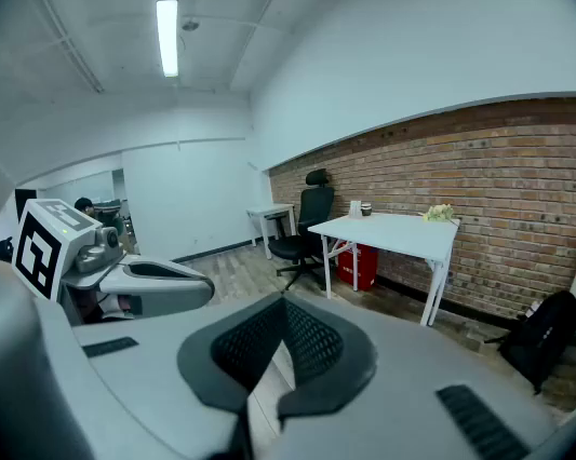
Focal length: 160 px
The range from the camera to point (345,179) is 1.562 m.
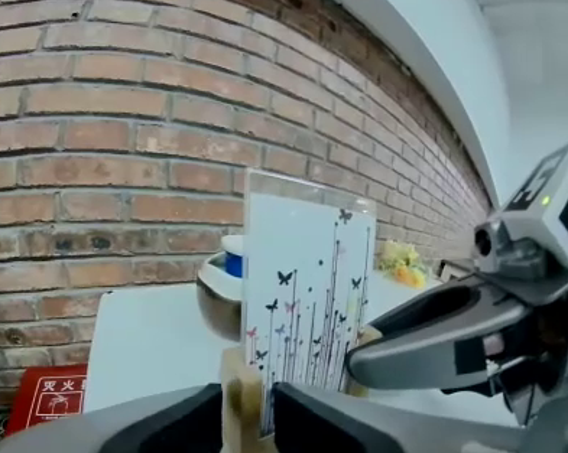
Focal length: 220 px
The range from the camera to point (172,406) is 0.061 m.
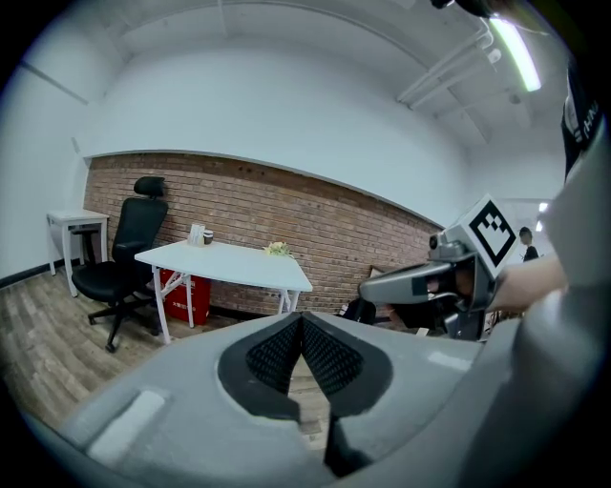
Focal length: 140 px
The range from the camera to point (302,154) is 1.032 m.
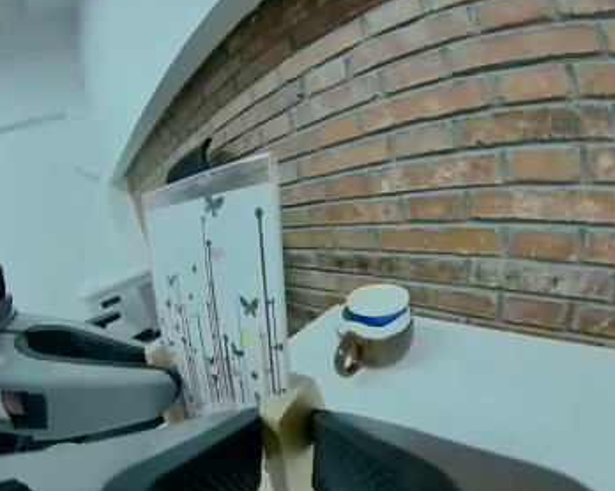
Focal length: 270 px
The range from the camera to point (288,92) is 0.601 m.
